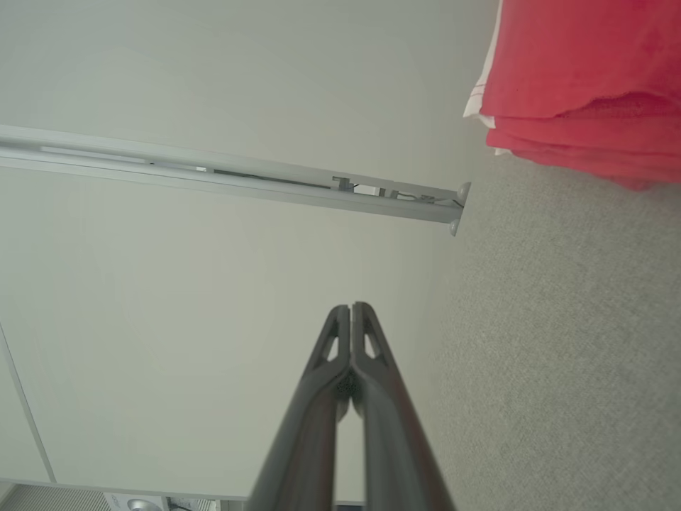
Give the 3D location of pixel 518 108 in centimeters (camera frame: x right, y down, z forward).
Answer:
(9.4, -7.8, 18.3)

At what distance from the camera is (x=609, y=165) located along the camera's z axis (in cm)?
14.7

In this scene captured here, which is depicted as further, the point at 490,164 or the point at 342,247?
the point at 342,247

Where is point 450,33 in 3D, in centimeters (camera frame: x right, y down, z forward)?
(18.7, -37.8, 58.8)

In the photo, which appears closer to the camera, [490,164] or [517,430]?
[517,430]

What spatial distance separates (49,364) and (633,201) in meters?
1.103

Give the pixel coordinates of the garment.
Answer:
(639, 86)

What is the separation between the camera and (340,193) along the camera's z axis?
26.21 inches

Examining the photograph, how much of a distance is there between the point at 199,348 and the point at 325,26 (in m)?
0.717

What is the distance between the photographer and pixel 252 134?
659 mm

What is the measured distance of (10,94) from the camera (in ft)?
1.971

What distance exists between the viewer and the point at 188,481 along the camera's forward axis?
39.89 inches

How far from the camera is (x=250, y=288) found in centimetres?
77.2

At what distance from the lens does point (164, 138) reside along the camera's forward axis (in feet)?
2.160

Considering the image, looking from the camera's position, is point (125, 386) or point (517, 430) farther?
point (125, 386)

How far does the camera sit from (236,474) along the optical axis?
39.74 inches

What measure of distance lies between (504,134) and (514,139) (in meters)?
0.011

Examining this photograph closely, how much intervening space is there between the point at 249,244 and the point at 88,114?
0.371 m
